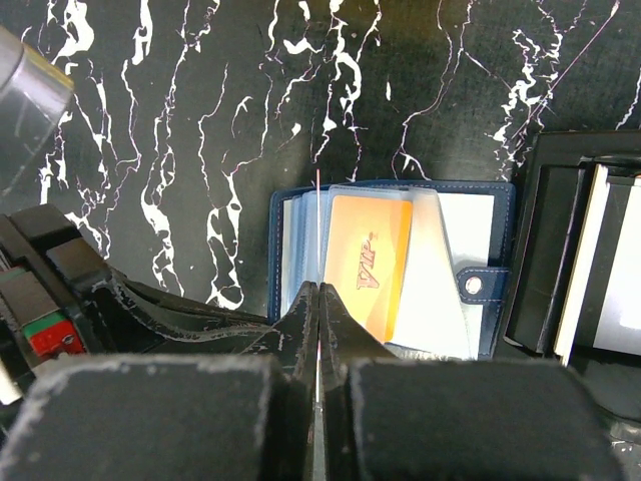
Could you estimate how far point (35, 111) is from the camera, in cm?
6.8cm

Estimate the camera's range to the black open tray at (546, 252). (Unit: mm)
185mm

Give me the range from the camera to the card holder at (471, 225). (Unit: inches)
8.5in

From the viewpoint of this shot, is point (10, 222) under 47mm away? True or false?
False

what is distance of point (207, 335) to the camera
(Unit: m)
0.146m

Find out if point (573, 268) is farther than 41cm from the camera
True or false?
False

